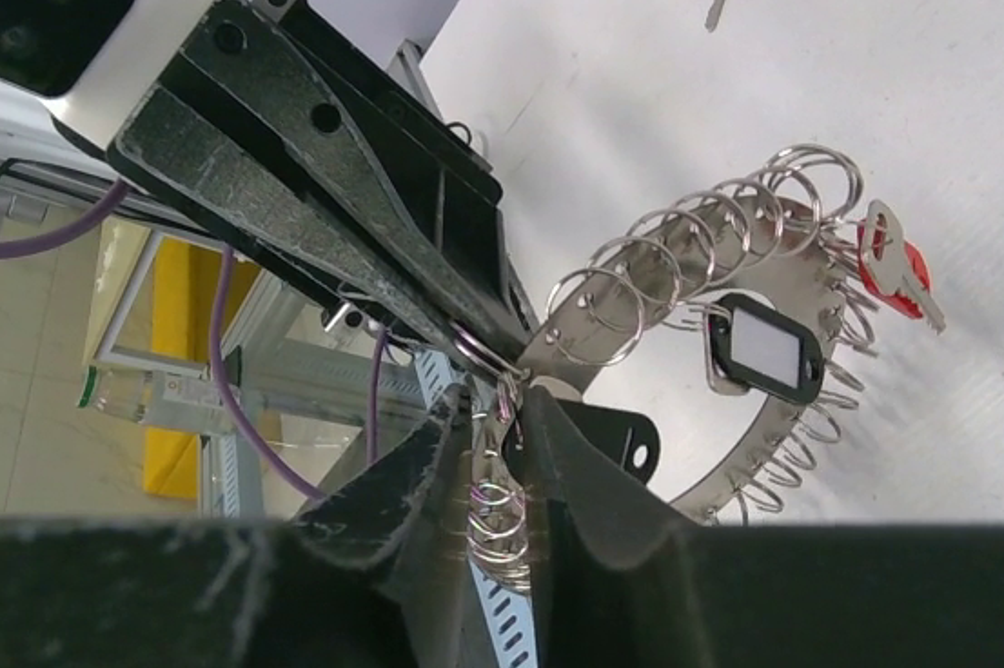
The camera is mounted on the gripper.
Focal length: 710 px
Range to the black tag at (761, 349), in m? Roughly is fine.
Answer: 0.18 m
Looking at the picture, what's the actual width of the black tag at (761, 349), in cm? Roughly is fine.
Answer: 2 cm
